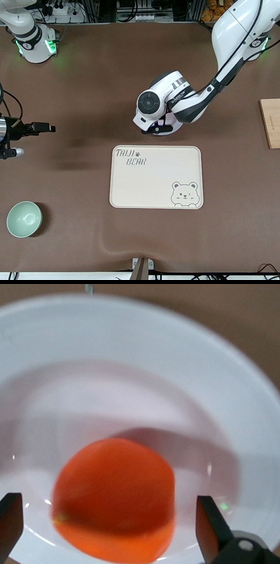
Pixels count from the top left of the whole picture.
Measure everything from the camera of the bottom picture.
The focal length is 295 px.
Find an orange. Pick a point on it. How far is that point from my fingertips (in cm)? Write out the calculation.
Where the fingertips would meet: at (109, 511), depth ≈ 16.4 cm
Orange: at (114, 500), depth ≈ 15.2 cm
Forward = object depth - fingertip depth = 15.2 - 16.4 = -1.2 cm
Right of the fingertips ≈ 0.3 cm
Down from the fingertips ≈ -1.0 cm
Distance = √(forward² + right² + down²) = √((-1.2)² + 0.3² + (-1.0)²) = 1.6 cm
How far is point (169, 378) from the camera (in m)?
0.142
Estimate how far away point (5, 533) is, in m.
0.131
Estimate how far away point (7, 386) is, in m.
0.156
